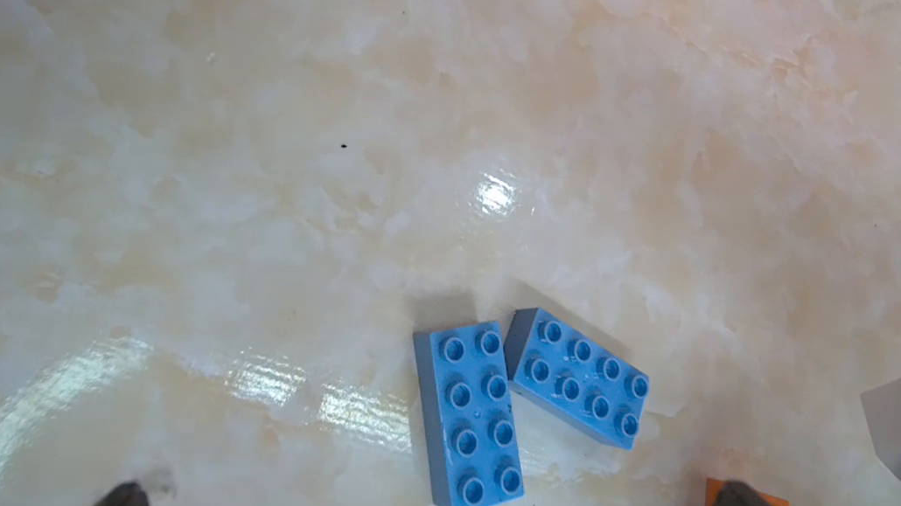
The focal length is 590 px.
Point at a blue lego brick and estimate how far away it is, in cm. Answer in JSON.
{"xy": [460, 356], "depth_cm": 23.3}
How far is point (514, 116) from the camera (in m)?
0.293
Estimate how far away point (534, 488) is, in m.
0.252
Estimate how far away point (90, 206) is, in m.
0.213
